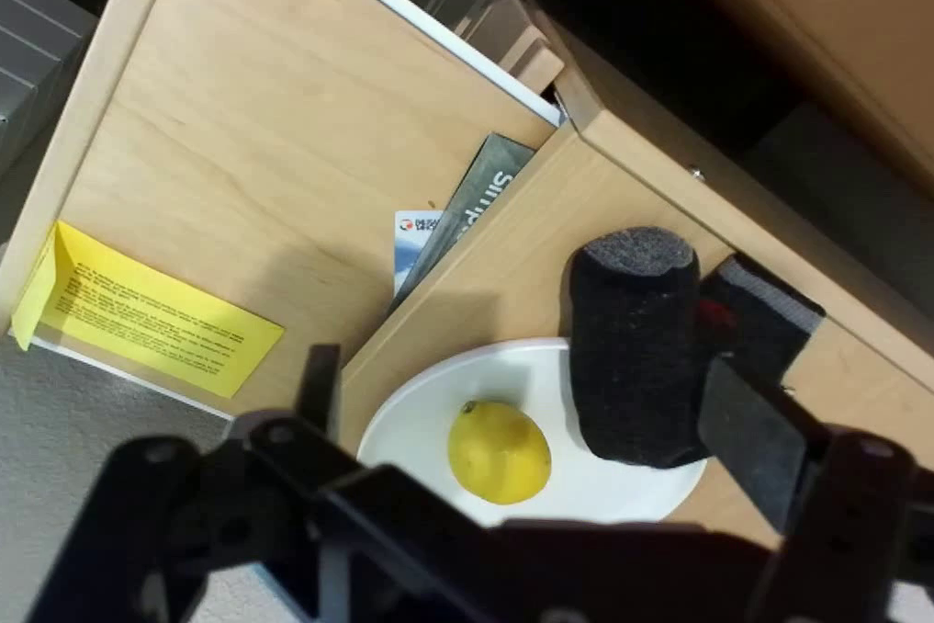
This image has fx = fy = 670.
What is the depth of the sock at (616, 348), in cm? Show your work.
True size: about 7.4 cm
Endpoints: (569, 351), (695, 345)
Size in the image = sqrt((695 - 569)^2 + (351 - 345)^2) = 126 px
Distance = focal length * true size / size in the image = 670 * 7.4 / 126 = 39.3 cm
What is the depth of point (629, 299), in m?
0.399
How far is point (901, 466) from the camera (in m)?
0.112
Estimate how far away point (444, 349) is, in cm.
46.2
